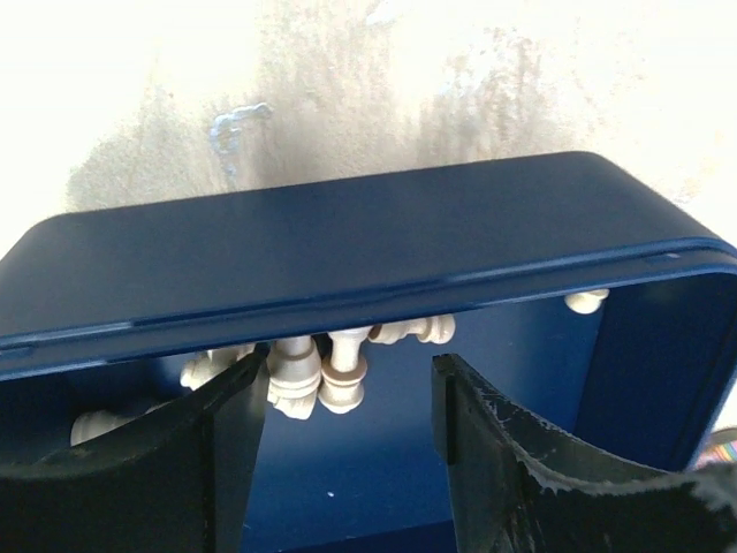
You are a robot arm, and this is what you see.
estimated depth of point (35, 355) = 8.8cm
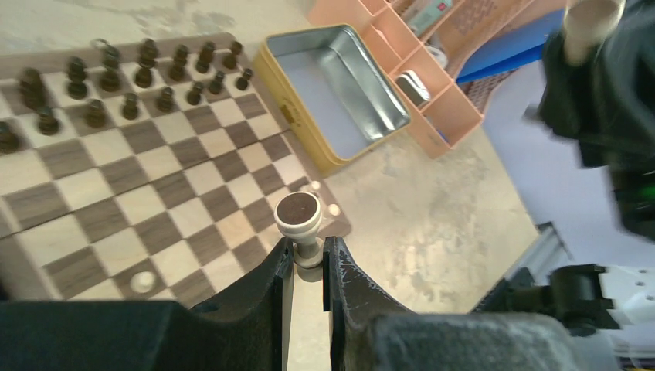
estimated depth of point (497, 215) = 64.4cm
